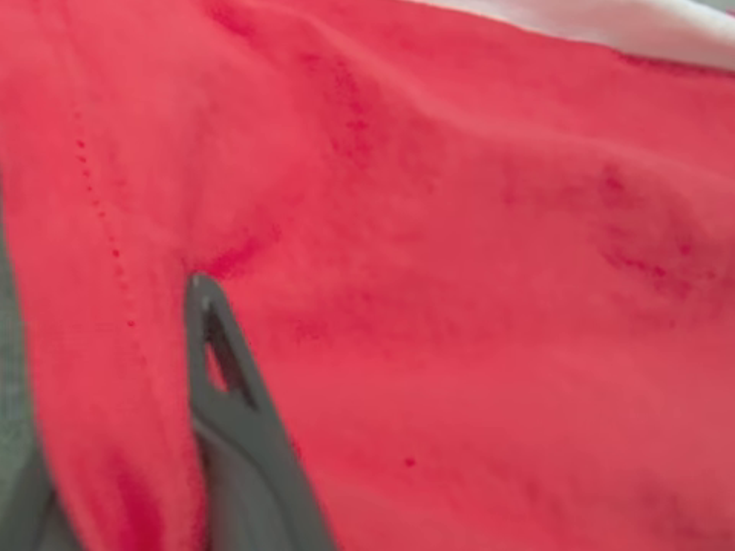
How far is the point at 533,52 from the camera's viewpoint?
0.20 metres

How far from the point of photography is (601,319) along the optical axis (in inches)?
6.68

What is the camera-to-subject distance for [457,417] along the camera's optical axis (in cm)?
13.8

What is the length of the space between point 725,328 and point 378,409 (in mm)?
94

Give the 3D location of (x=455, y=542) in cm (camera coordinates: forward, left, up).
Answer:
(12.7, -1.3, -4.2)

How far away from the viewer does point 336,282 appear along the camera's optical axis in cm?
13.2

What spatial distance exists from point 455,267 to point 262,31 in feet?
0.20

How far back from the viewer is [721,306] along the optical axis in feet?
0.62

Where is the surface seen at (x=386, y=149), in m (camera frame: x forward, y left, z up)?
(0.151, -0.003, 0.025)

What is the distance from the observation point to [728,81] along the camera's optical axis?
0.24m

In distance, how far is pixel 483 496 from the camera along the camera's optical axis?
0.444 feet

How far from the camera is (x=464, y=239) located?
15.3 centimetres

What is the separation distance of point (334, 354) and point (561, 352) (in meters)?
0.05

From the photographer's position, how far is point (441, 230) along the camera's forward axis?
0.496 ft

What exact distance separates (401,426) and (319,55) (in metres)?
0.07

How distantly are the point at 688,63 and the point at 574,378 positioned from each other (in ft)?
0.39

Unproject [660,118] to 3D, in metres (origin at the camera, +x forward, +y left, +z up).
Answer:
(0.216, -0.071, 0.040)
